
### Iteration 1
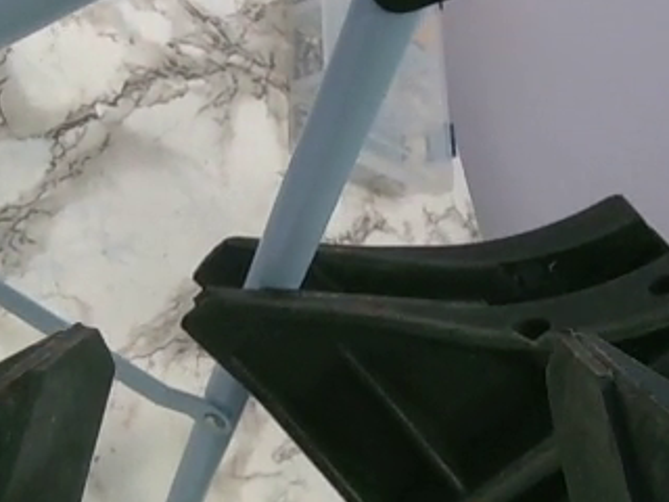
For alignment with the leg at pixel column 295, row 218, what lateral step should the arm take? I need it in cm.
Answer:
left: 0.8

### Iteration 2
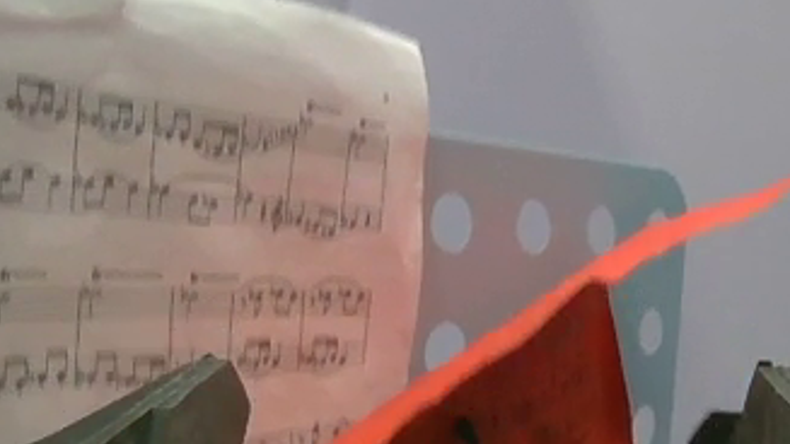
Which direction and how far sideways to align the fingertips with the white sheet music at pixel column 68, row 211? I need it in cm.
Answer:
left: 9.6
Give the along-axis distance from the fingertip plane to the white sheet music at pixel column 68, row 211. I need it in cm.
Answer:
6.2
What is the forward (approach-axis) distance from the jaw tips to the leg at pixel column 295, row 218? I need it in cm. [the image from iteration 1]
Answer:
4.3
